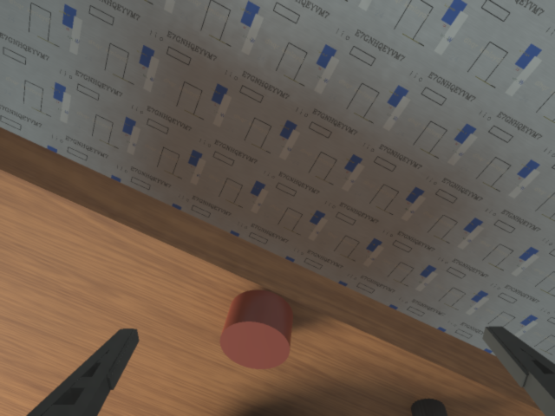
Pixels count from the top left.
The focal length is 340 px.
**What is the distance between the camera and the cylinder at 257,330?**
166 mm

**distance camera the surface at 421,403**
210 mm

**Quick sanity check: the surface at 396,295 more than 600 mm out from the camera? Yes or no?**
yes

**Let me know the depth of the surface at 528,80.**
652 mm

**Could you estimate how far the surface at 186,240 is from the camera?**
179 mm

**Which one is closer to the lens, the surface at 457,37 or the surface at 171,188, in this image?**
the surface at 457,37

